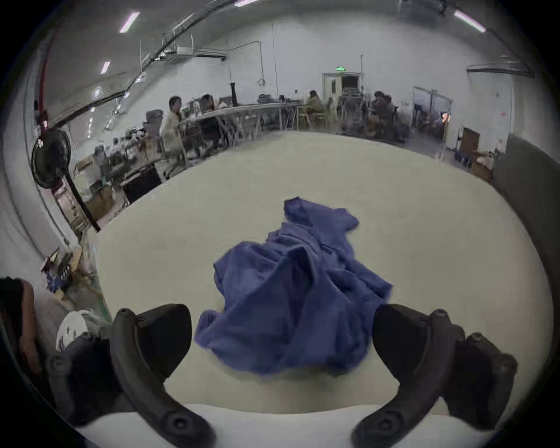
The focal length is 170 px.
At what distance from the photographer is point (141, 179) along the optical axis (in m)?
1.15

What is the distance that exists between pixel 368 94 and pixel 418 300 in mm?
7084

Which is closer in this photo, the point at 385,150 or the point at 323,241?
the point at 323,241

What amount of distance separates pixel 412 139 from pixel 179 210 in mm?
6596

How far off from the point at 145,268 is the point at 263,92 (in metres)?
8.15

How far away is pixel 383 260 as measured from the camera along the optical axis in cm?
25.7

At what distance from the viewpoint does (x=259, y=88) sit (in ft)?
18.83

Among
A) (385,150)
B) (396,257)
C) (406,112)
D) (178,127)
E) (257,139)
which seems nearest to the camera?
(396,257)

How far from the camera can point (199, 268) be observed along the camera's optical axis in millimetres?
281

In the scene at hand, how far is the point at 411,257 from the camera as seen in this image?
0.821ft

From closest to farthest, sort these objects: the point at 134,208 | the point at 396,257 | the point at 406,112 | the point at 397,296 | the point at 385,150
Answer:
the point at 397,296
the point at 396,257
the point at 134,208
the point at 385,150
the point at 406,112

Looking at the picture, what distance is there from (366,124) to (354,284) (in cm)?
425.8

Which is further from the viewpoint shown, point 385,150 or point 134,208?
point 385,150

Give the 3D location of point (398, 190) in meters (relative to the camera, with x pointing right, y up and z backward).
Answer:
(0.380, 0.111, -0.441)

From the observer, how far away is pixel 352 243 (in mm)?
296

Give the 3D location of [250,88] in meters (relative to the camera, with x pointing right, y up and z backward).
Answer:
(-1.379, 6.253, -5.880)

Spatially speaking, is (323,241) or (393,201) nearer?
(323,241)

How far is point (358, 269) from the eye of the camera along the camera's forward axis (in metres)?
0.22

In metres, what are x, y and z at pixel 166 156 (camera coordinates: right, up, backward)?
(-1.601, 0.955, -1.845)

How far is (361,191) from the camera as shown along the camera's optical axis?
44.2cm

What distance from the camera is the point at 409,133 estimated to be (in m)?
3.88

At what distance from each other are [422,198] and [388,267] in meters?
0.35

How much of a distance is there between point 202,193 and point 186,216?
0.403 feet
